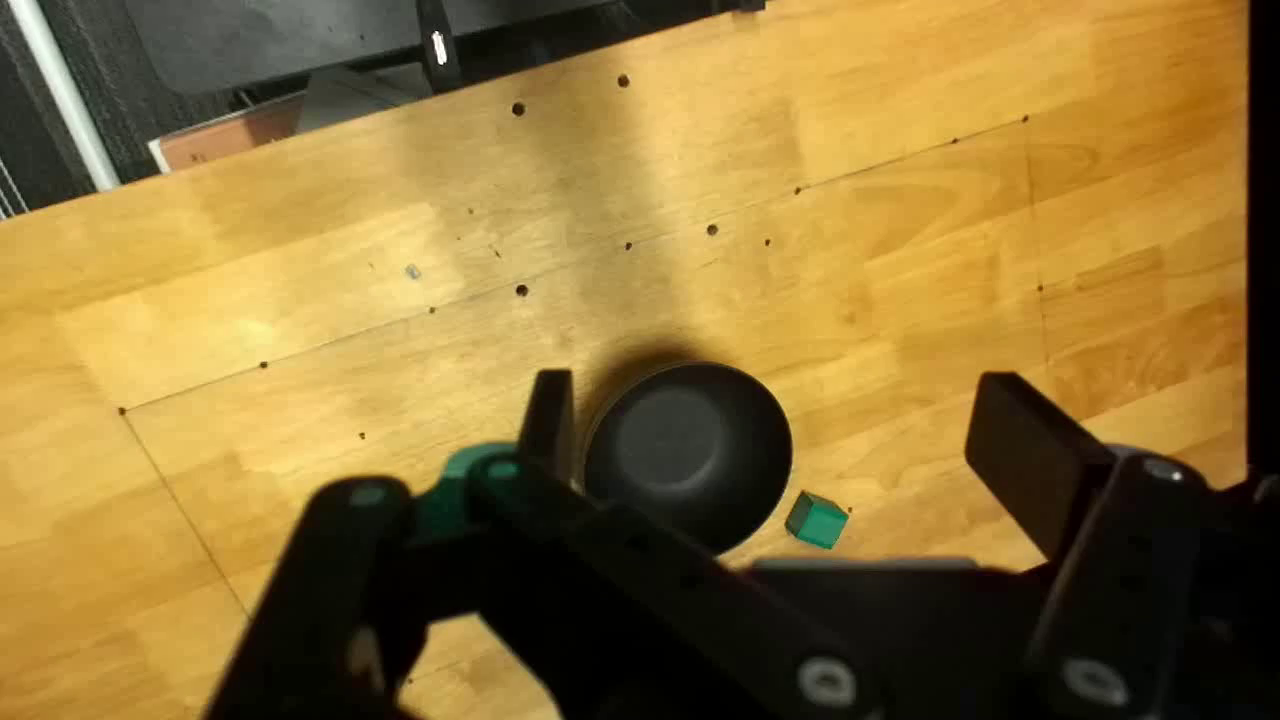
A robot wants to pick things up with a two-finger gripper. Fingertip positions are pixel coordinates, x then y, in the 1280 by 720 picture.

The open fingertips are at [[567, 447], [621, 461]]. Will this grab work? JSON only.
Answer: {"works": true}

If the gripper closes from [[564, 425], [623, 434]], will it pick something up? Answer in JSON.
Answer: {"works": true}

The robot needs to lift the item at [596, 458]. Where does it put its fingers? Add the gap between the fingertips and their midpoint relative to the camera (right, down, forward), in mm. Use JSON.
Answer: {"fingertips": [[565, 412], [625, 426]], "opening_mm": 50, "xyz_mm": [-38, 45, 586]}

